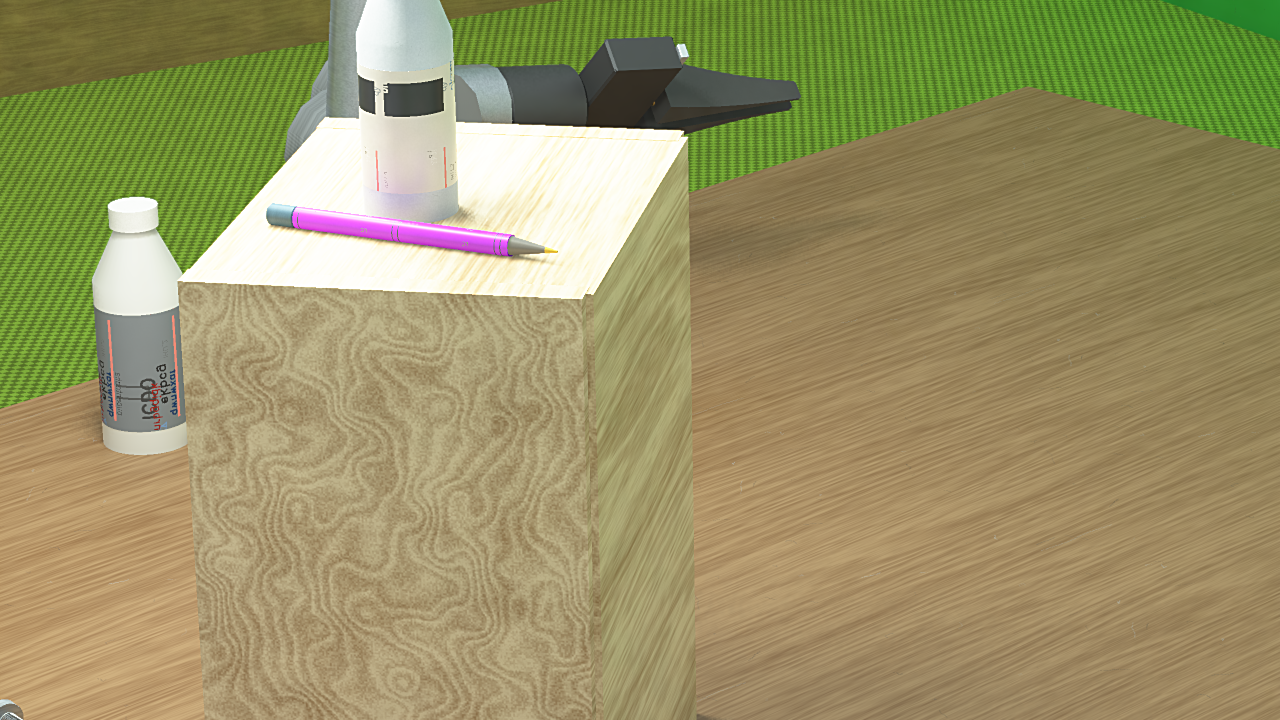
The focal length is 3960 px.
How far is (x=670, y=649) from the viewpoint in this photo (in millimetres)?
1979

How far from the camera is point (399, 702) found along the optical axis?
1817 millimetres

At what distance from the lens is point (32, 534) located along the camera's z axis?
7.618ft

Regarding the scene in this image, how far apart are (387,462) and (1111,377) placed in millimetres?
865

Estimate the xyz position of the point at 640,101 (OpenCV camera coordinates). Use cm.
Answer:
(0.0, -17.1, 262.2)

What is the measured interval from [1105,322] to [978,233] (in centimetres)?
20.4

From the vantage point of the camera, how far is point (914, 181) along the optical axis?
2.93 metres

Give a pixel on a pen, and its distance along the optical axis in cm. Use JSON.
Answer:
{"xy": [401, 231], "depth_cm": 180.6}

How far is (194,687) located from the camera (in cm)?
211.7

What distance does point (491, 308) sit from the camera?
174.2cm

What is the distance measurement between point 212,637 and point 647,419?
232 mm

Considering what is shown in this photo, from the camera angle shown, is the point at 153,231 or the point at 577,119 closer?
the point at 153,231

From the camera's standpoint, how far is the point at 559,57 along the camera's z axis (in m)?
6.11

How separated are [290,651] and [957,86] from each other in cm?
419.0

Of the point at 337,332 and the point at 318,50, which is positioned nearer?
the point at 337,332

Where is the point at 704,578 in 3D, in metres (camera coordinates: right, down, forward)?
(0.037, 0.124, 2.243)

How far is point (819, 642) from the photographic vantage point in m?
2.16
